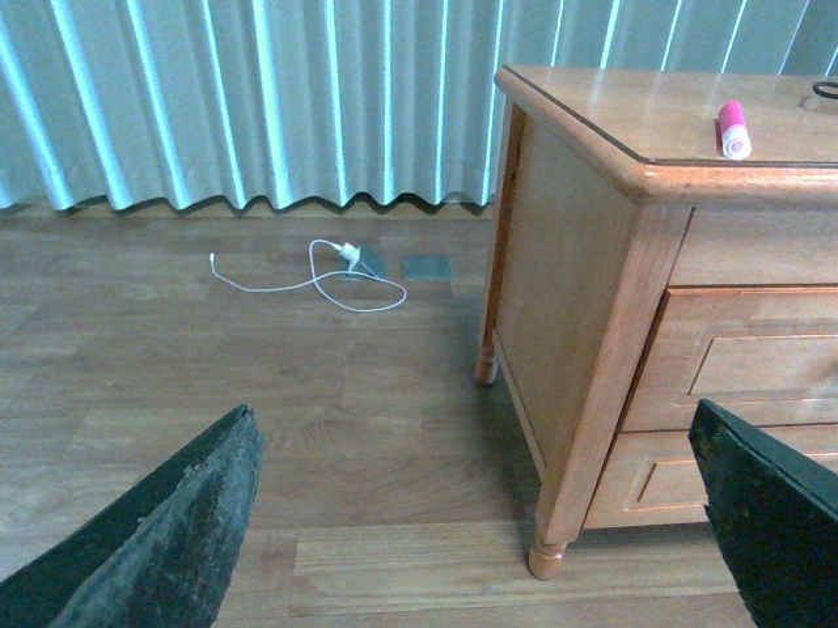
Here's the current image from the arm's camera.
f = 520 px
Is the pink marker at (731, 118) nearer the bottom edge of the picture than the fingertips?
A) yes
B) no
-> B
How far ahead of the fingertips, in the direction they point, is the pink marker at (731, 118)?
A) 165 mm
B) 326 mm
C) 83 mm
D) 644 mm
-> B
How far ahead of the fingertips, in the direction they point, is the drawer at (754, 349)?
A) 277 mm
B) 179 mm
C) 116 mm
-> A
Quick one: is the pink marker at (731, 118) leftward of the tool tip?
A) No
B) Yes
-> A
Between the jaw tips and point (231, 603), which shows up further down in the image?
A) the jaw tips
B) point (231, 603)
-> B
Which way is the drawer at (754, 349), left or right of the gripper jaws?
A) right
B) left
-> A
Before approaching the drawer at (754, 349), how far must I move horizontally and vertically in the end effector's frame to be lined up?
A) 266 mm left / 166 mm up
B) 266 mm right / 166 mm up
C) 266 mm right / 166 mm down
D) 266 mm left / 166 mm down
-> C
